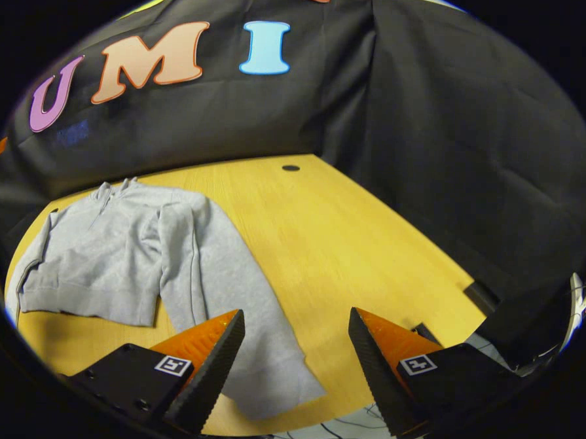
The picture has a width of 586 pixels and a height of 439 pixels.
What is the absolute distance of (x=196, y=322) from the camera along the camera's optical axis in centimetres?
20.8

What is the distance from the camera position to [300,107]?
677 millimetres

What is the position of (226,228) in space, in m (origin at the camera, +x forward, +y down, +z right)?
(0.371, 0.019, -0.121)

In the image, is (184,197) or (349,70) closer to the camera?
(184,197)

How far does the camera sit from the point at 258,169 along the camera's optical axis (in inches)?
25.92

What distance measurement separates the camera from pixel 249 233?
1.268 feet

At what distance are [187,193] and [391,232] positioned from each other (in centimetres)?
46.2

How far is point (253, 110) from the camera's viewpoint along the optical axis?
24.70 inches

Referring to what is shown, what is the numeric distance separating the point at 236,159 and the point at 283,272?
0.567m

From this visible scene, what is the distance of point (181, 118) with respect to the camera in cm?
55.1

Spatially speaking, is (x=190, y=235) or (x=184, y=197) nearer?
(x=190, y=235)

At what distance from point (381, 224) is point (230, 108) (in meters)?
0.618

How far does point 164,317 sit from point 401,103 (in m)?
0.973

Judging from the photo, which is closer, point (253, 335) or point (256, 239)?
point (253, 335)

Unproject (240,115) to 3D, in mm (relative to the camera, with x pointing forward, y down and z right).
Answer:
(623, -404, -181)

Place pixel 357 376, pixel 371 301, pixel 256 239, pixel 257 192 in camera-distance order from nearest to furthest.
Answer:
pixel 357 376 < pixel 371 301 < pixel 256 239 < pixel 257 192

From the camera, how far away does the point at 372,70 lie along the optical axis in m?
0.637

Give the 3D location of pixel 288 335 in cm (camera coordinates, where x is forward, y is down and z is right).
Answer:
(21.4, 15.6, -0.6)

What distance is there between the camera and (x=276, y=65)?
0.547 metres

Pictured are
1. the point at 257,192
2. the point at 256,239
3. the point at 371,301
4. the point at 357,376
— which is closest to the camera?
the point at 357,376

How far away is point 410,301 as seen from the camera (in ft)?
0.866

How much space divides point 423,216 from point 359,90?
652 millimetres

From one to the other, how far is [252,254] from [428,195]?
686mm
